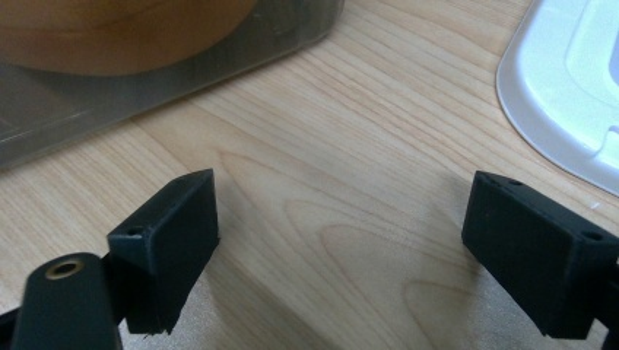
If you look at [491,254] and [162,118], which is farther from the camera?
[162,118]

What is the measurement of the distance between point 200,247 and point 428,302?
2.58 inches

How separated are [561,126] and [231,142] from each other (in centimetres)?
11.6

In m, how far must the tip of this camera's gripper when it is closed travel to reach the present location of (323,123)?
0.028

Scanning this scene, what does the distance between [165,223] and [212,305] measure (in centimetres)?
4.0

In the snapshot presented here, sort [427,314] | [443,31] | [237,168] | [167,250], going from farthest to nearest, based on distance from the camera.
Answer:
[443,31]
[237,168]
[427,314]
[167,250]

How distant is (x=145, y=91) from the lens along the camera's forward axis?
11.3 centimetres

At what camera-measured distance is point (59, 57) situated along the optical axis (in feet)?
0.293

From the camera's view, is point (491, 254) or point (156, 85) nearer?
point (491, 254)

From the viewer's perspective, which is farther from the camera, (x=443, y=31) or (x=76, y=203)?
(x=443, y=31)

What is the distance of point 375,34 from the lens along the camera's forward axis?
145 mm

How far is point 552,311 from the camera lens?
0.063 meters

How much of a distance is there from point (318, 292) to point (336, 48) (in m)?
0.103

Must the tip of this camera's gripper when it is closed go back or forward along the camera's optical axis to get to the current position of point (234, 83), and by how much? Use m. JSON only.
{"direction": "forward", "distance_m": 0.019}

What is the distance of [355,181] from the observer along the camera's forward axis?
0.360ft

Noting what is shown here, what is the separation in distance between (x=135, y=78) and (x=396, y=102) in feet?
0.313

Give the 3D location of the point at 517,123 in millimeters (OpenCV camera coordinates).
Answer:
(79, -20, 119)

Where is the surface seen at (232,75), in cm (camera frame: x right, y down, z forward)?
(-3.2, -4.2, 13.3)

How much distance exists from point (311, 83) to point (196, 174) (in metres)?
0.067

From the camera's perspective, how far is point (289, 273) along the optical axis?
0.095 m

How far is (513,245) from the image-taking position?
0.073m

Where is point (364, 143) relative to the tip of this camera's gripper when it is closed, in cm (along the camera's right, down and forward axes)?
(1.2, -1.8, 0.5)

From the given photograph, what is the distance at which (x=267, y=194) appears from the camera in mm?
108

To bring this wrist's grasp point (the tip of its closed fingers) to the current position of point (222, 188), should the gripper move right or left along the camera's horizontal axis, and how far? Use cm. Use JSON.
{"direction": "left", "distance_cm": 3.8}

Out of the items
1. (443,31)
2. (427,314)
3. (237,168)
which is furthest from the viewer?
(443,31)

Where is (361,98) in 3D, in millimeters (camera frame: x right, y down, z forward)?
(21, -31, 127)

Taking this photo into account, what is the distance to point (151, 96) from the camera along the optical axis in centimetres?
11.6
